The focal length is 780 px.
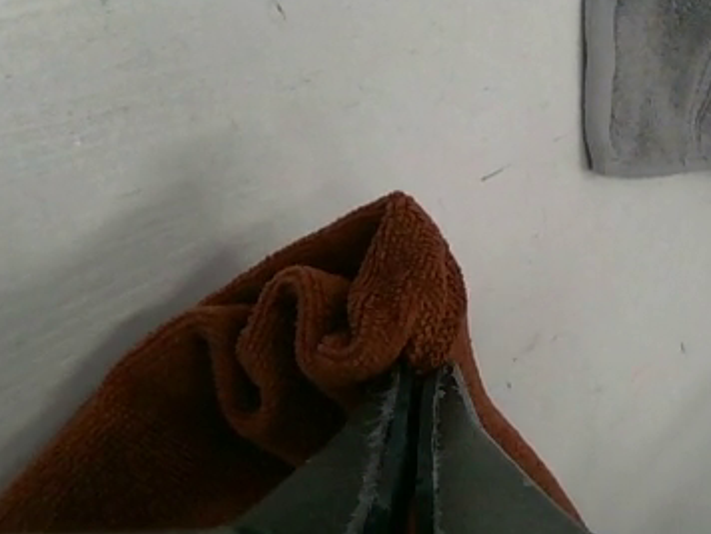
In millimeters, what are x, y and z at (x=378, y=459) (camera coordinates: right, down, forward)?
(3, 23, 96)

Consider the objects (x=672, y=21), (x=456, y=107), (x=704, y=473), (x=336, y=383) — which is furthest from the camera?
(x=704, y=473)

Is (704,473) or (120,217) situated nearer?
(120,217)

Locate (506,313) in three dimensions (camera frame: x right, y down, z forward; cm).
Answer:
(4.7, 1.4, 23.9)

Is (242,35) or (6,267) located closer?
(6,267)

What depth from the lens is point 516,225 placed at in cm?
23.8

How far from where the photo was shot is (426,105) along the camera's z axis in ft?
0.69

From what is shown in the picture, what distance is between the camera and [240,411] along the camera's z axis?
150 millimetres

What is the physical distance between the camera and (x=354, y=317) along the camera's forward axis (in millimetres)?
140

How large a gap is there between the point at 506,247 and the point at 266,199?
86mm

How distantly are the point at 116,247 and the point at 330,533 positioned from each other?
101 mm

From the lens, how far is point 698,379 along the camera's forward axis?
1.067ft

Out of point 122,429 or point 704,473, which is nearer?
point 122,429

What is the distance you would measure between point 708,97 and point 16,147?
24.1cm

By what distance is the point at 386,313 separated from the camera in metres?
0.14

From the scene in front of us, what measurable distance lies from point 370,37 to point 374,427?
118mm

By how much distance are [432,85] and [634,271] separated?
123 mm

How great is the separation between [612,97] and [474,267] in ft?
0.28

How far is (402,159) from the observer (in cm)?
20.6

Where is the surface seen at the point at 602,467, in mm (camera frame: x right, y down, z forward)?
(92, 75, 282)

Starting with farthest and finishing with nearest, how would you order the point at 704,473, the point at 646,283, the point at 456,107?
the point at 704,473
the point at 646,283
the point at 456,107

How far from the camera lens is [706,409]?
0.33 m

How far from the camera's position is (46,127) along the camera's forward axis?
0.15 meters
